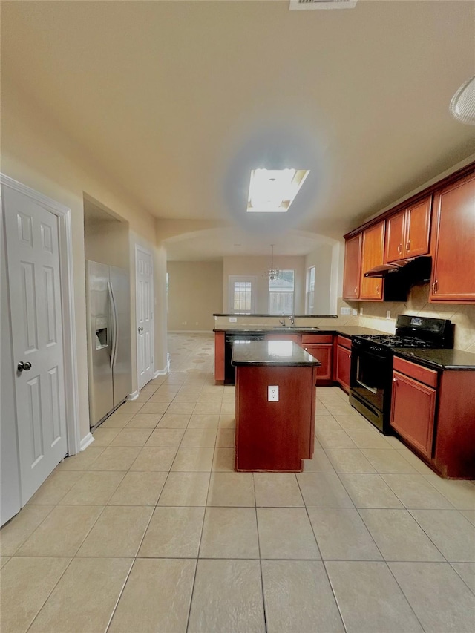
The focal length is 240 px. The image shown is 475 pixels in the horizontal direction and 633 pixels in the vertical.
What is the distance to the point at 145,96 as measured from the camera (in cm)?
158

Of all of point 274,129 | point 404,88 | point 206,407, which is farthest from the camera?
point 206,407

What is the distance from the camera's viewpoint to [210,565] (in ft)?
4.02

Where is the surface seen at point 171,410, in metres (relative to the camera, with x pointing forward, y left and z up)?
(2.96, 0.80, -1.13)

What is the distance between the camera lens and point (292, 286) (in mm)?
8242

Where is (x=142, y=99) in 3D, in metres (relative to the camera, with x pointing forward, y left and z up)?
(1.60, 0.62, 1.42)

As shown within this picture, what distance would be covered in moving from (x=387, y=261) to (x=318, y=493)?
8.48ft

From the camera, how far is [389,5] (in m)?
1.08

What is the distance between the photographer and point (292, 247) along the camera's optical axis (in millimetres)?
6801

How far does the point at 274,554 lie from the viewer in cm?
128

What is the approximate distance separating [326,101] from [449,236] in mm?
1557

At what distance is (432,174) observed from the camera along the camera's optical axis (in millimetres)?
2564

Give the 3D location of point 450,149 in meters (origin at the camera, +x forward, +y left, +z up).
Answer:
(2.12, -1.84, 1.45)

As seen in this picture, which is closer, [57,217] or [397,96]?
[397,96]

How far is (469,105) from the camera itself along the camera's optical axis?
49.2 inches

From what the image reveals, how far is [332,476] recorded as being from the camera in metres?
1.86

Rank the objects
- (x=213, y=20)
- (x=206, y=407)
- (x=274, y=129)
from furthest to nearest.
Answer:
(x=206, y=407) → (x=274, y=129) → (x=213, y=20)

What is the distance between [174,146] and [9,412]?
228 cm

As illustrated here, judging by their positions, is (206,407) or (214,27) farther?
(206,407)

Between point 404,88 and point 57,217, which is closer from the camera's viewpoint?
point 404,88

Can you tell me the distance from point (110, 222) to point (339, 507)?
3.64 metres

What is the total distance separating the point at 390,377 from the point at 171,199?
10.8 ft

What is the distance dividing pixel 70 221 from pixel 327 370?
3643mm
